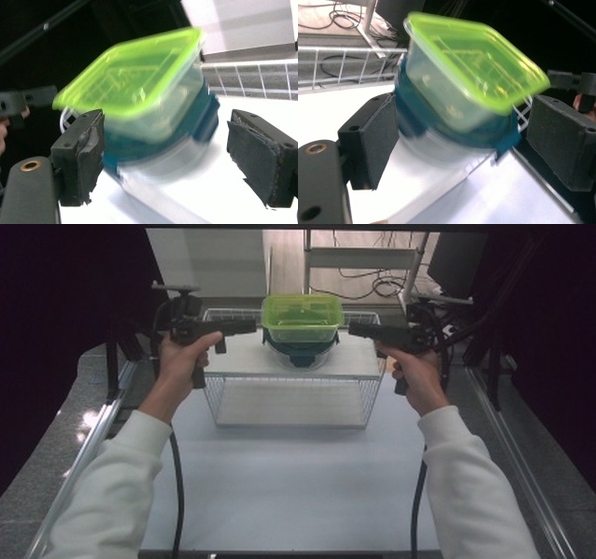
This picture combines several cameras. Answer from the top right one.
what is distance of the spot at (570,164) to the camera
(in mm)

79

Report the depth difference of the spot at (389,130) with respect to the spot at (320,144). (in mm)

26

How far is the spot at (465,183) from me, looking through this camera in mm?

481

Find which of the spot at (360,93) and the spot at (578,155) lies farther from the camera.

spot at (360,93)

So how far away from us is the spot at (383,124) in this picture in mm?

88

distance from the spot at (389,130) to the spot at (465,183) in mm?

423

